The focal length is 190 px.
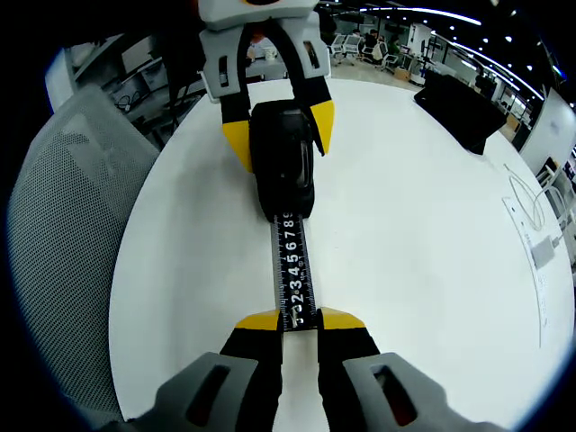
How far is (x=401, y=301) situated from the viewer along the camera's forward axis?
128mm

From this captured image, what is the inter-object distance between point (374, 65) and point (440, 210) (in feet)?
17.63

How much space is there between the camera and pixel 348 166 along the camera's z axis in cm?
20.8

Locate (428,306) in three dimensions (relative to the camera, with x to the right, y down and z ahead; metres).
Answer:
(0.114, 0.073, 0.122)

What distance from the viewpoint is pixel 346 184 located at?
194 millimetres

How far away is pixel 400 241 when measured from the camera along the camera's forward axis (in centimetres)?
15.6

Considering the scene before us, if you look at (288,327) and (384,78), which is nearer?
(288,327)

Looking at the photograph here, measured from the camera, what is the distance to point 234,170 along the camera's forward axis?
20.8cm

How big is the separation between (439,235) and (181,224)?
0.27 m

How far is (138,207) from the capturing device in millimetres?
185

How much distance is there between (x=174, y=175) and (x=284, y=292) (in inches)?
8.18

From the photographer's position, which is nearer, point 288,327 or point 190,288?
point 288,327

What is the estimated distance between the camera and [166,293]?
13.2 cm

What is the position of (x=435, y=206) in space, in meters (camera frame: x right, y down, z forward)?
(0.161, -0.016, 0.177)

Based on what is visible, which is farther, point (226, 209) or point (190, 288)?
point (226, 209)

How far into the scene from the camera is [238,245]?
15.8cm

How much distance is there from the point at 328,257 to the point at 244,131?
121 millimetres
